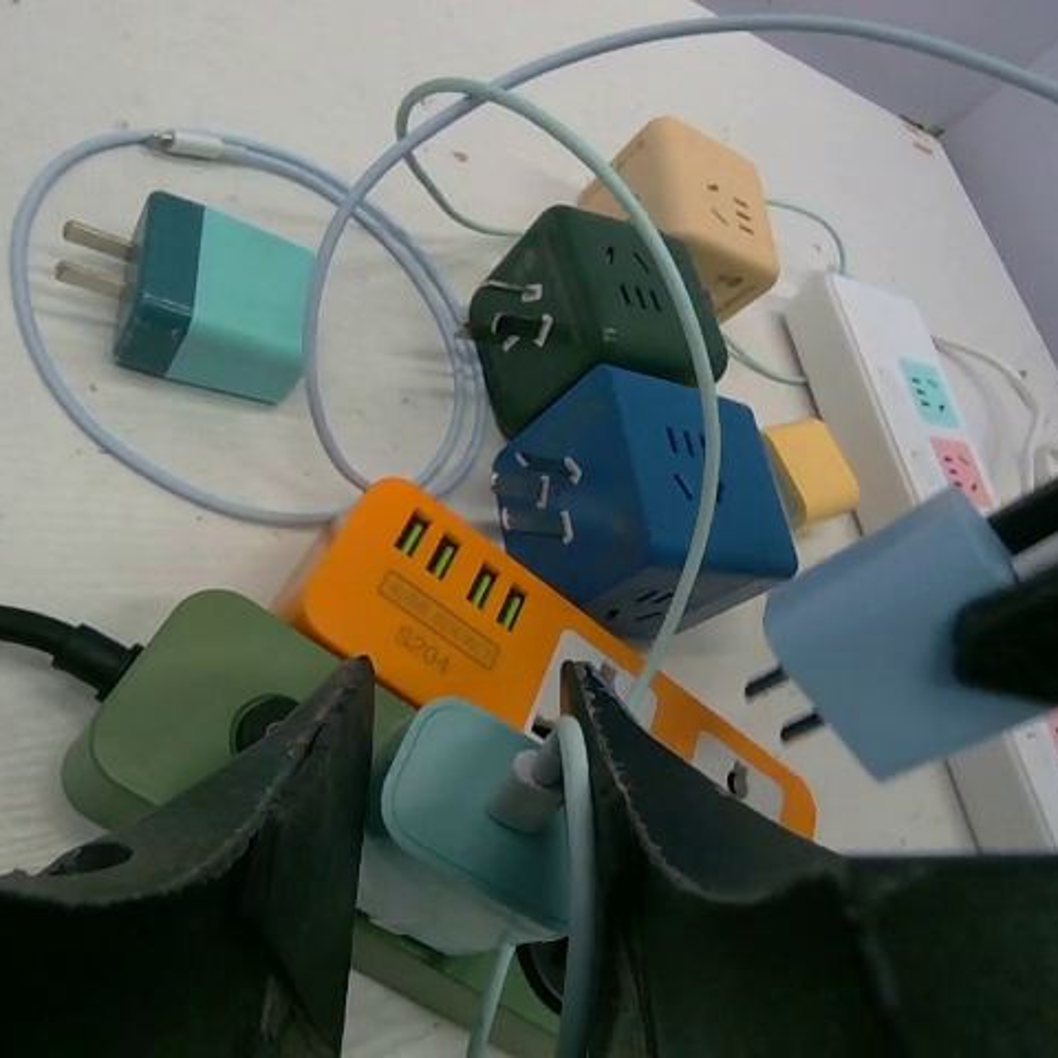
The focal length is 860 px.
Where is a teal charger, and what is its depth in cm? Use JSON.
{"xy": [210, 292], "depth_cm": 20.6}
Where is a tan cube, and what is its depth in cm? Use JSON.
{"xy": [695, 186], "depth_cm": 30.4}
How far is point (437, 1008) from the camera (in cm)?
19.0
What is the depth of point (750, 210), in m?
0.320
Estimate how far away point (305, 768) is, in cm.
9.7
